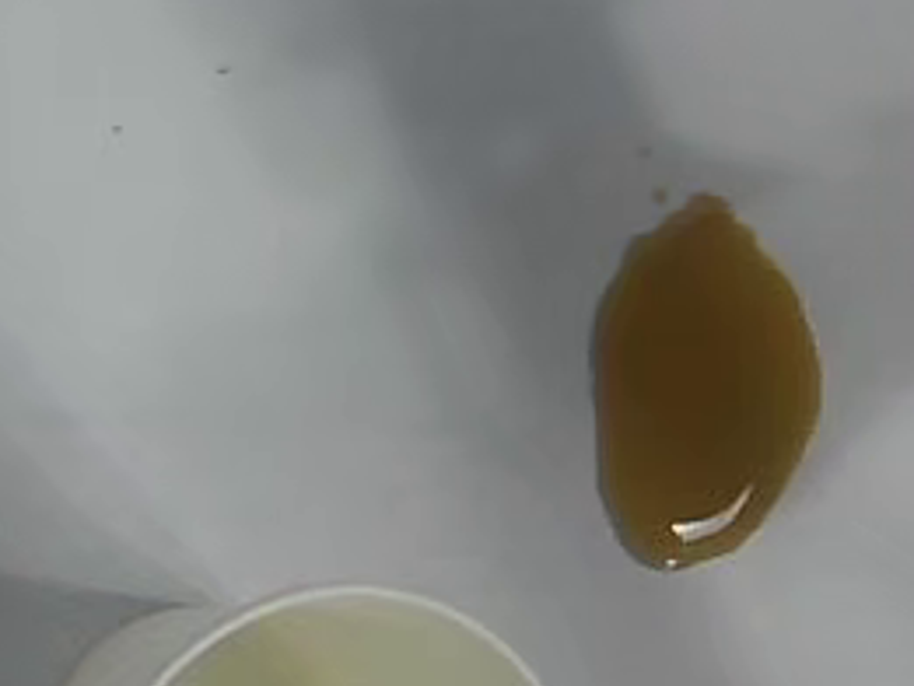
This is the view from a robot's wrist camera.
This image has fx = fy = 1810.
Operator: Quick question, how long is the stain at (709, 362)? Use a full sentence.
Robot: Based on the photo, the length of the stain at (709, 362) is estimated at 71 mm.
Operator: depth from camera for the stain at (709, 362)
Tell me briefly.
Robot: The scene depth at the stain at (709, 362) is 362 mm.
